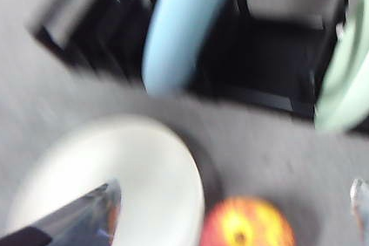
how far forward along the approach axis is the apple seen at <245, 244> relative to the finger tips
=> 11.6 cm
